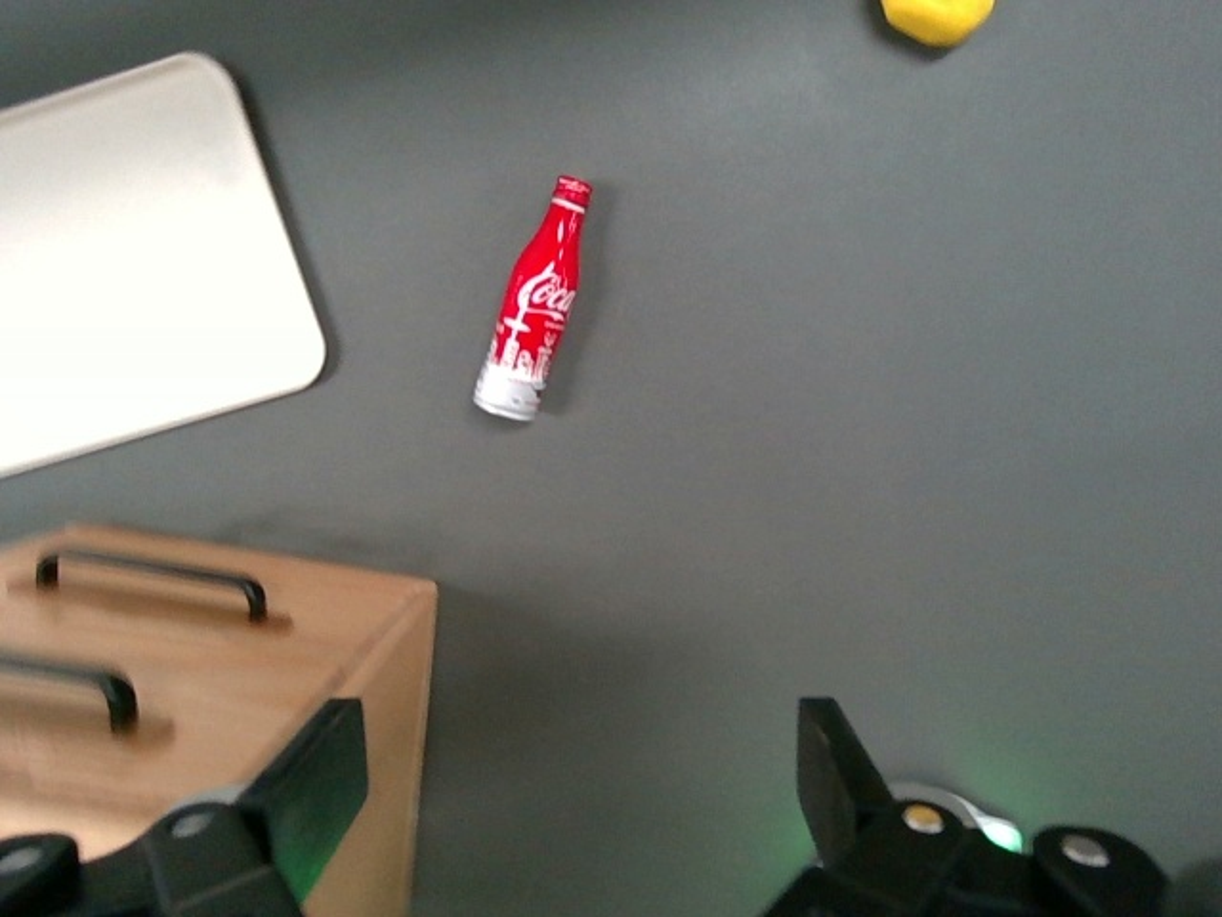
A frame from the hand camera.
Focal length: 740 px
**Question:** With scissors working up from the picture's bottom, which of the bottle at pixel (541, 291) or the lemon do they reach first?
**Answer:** the bottle

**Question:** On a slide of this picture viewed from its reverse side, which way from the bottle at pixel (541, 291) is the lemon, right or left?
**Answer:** left

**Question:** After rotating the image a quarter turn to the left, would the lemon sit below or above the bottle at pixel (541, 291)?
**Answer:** above

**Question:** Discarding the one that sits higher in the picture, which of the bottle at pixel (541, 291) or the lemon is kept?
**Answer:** the bottle

